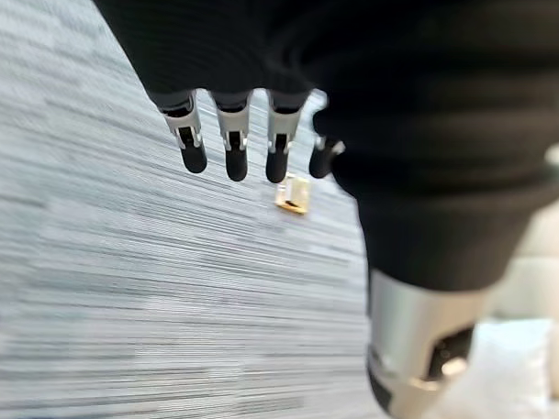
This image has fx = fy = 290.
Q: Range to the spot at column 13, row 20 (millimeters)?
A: Approximately 561 mm.
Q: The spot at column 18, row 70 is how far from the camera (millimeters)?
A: Somewhere near 555 mm.
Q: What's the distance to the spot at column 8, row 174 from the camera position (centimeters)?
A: About 51.7 cm from the camera.
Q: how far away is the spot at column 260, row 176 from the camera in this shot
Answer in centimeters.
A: Somewhere near 83.0 cm.
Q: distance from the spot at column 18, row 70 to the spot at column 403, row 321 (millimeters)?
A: Estimated: 779 mm.
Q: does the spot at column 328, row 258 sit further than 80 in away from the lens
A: No
